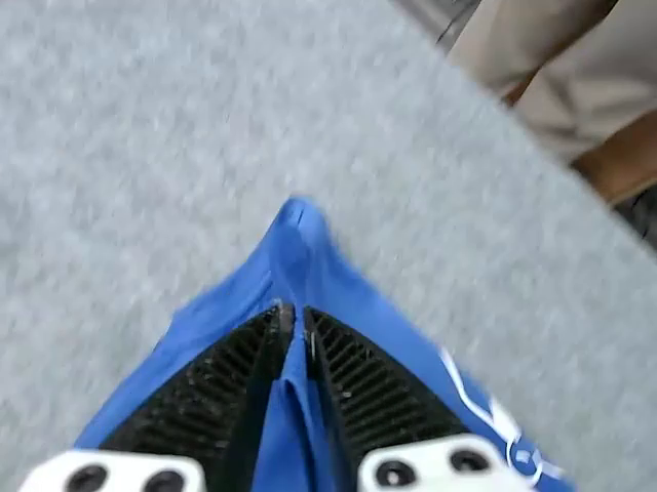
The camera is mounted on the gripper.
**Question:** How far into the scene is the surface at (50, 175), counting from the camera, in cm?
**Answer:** 27.7 cm.

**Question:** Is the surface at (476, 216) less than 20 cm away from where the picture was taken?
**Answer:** No.

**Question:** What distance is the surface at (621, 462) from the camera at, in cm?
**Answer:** 27.9 cm.

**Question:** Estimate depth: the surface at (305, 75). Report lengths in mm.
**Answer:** 326 mm.

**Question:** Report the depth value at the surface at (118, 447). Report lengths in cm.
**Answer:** 8.0 cm.

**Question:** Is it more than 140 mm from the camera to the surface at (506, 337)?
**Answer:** Yes.

